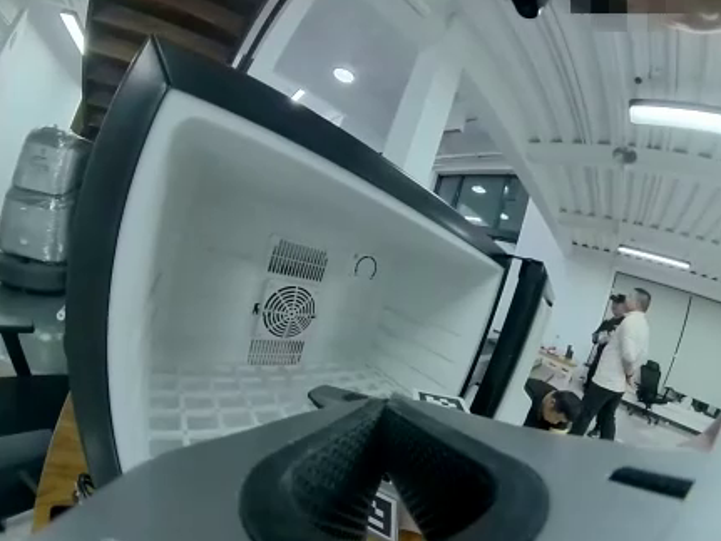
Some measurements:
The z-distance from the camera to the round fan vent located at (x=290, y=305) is 0.365 metres.
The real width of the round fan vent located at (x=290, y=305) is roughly 0.083 metres.
